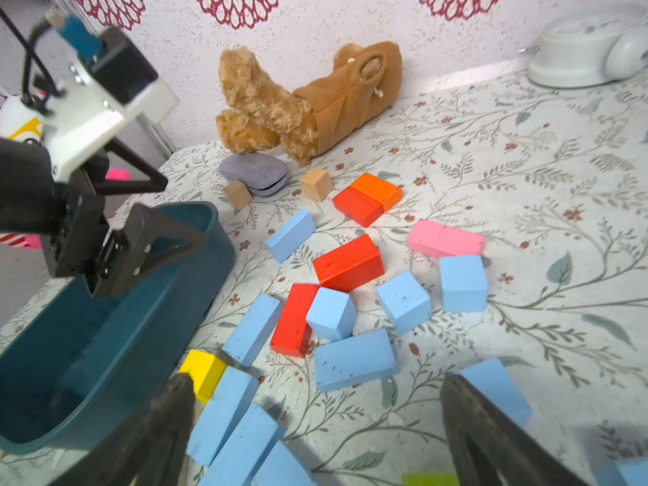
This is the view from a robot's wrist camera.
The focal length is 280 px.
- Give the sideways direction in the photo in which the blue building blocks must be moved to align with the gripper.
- left
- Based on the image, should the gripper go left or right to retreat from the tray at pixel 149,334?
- right
